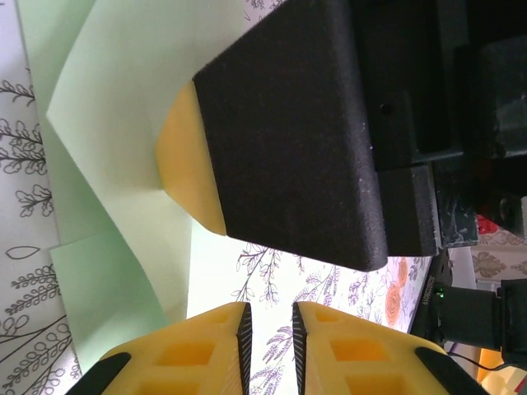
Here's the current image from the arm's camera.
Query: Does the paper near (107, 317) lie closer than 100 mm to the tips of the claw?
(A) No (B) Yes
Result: (B) Yes
